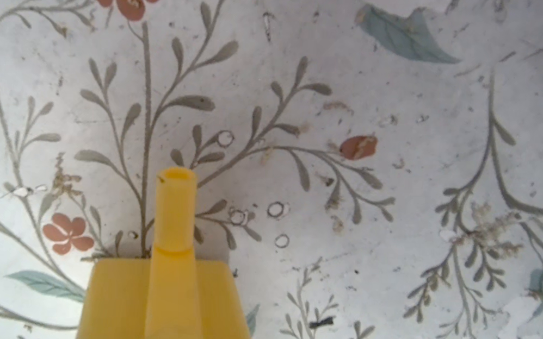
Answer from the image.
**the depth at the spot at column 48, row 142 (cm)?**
9.9cm

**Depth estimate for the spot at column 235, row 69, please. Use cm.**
10.7cm

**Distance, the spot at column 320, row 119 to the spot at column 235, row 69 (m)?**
0.031m

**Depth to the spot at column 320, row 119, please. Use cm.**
12.1cm

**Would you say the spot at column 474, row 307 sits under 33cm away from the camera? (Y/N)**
Y

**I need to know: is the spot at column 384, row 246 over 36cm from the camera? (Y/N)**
N

